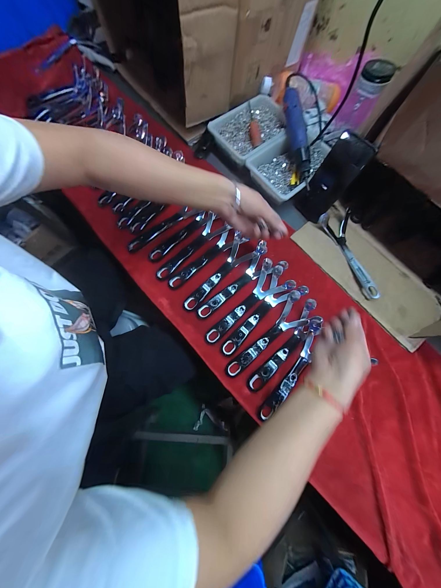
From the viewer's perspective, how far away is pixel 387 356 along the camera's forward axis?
406 millimetres

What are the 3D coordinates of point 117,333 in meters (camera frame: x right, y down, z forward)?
(-0.300, 0.117, 0.555)

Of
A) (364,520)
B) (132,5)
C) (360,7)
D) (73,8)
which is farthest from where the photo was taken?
(73,8)

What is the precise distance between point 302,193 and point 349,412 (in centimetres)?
60.7

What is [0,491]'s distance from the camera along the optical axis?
0.121 meters

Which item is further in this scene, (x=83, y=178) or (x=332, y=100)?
(x=332, y=100)

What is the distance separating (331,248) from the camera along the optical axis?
0.456m

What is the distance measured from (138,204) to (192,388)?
2.895 ft

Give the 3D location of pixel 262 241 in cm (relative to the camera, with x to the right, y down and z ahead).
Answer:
(9.6, -11.9, 43.0)

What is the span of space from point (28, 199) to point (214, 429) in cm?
117.3

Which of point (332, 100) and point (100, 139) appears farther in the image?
point (332, 100)

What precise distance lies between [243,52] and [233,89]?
0.072m

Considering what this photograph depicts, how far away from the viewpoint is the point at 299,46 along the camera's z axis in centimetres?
50.1

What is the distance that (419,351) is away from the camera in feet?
1.331

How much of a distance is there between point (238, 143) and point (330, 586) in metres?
1.071

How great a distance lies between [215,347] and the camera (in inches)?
15.91

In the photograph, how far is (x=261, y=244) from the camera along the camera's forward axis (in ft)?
1.419

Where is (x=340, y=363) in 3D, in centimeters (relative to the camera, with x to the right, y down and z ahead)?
(16.9, 9.8, 26.8)

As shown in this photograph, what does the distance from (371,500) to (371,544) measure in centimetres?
6.3

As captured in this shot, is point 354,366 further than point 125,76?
No

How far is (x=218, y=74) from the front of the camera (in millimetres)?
446

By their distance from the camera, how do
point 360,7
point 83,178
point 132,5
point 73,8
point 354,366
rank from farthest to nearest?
1. point 73,8
2. point 132,5
3. point 360,7
4. point 83,178
5. point 354,366

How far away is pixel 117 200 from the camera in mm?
480
